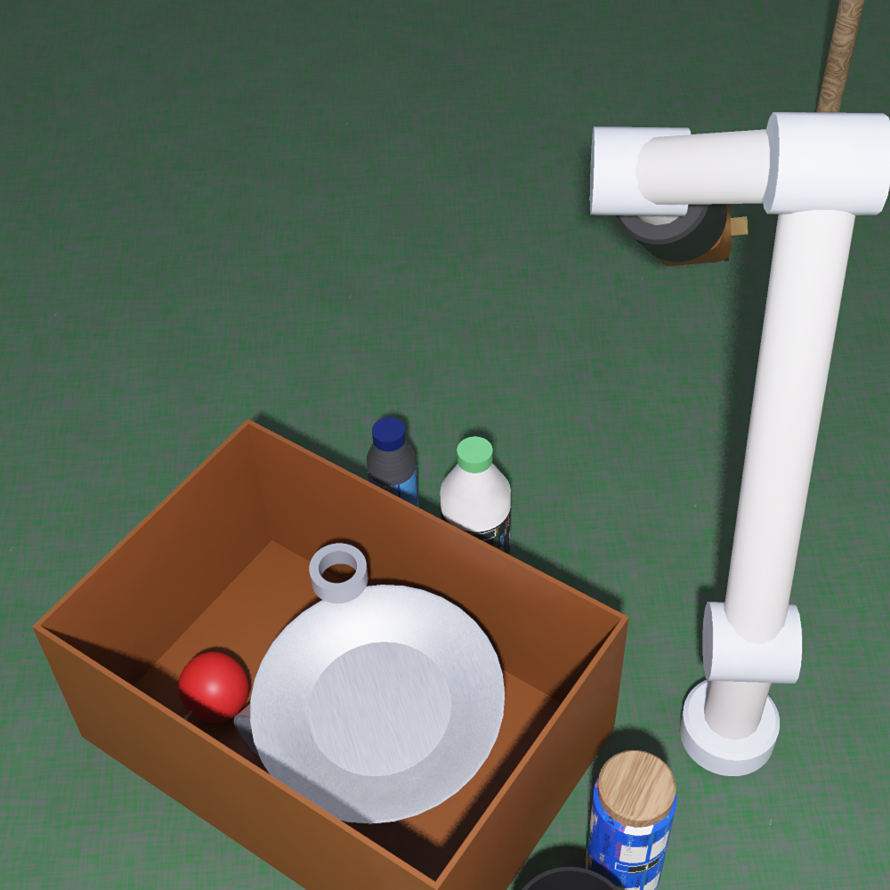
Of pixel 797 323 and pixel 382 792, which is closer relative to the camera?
pixel 797 323

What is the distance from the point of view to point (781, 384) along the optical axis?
0.895 meters

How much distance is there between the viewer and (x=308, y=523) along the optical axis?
48.79 inches

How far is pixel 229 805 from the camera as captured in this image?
1.049 metres

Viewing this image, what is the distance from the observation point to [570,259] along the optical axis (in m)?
1.572

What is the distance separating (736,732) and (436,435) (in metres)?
0.452

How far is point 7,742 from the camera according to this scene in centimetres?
117.2

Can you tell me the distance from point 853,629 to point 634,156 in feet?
1.739

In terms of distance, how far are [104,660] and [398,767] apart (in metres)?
0.276

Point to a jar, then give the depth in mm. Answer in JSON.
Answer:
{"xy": [631, 820], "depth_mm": 954}

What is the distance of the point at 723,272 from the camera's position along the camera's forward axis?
154.9 centimetres

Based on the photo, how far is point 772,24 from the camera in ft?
6.197

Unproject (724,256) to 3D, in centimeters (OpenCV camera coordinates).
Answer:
(23.2, -15.6, 112.4)

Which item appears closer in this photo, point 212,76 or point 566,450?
point 566,450

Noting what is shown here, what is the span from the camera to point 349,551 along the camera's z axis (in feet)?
3.706

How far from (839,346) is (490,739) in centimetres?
66.5

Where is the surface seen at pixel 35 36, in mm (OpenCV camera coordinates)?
(-581, -580, 1919)

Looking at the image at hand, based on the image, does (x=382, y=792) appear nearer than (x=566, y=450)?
Yes
